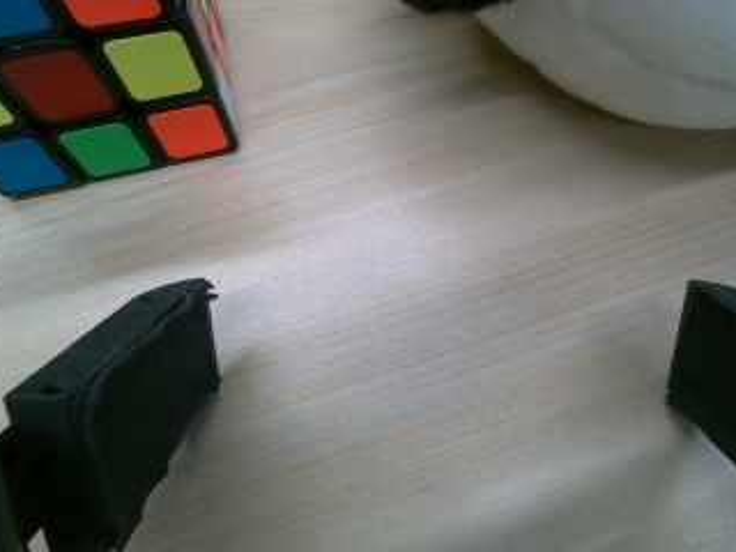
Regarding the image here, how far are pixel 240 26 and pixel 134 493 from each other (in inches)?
5.21

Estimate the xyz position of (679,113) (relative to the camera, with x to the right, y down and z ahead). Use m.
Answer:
(0.060, -0.031, 0.092)

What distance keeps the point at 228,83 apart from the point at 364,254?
59 millimetres

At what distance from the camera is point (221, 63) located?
0.13 metres

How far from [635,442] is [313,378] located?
0.06 m

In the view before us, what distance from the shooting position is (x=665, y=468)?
88mm

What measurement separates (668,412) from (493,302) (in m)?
0.04

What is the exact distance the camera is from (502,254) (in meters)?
0.11

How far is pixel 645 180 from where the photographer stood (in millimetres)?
117

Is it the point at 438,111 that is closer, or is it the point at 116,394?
the point at 116,394

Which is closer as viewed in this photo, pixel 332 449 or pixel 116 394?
pixel 116 394

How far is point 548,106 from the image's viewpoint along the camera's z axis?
12.9 centimetres

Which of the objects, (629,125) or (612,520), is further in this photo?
(629,125)

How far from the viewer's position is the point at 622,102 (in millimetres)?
98

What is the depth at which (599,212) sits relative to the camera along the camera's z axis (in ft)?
0.37

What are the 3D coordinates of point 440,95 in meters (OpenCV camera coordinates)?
(0.020, -0.048, 0.133)

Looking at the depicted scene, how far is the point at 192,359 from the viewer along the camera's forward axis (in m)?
0.08
